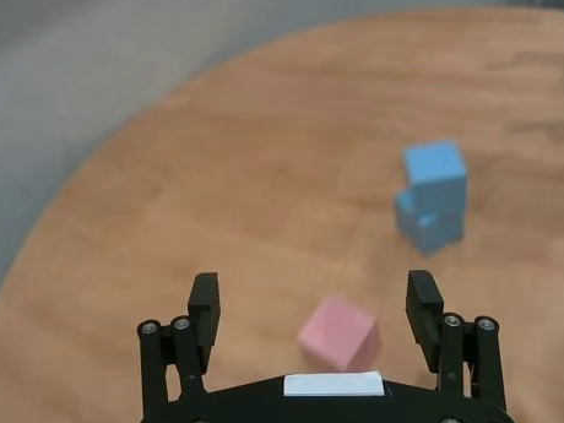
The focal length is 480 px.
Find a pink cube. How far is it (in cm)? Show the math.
Position in the image: (340, 331)
Edges: (308, 319), (374, 357)
Span in the image = √((374 - 308)² + (357 - 319)²) = 76 px
True span ≈ 3.9 cm
Distance = focal length × true span / span in the image = 480 × 3.9 / 76 = 24.6 cm
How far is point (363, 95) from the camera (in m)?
0.441
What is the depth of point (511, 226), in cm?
29.9
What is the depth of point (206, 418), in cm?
10.7
